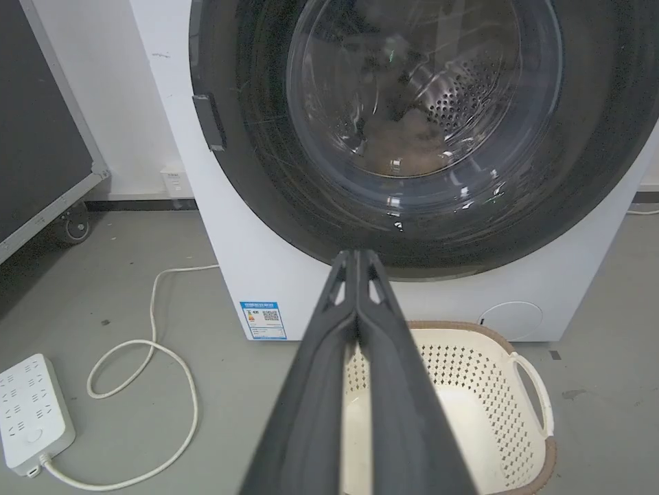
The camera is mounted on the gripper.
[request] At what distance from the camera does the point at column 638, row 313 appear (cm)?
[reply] 66.0 centimeters
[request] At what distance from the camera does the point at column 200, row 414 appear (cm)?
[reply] 61.6 centimeters
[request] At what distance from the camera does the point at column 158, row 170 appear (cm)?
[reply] 112.8 centimeters
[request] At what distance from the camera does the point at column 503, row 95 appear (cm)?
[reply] 37.4 centimeters
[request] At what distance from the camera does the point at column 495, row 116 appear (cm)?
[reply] 39.1 centimeters
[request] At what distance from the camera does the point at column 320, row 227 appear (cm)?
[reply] 46.0 centimeters
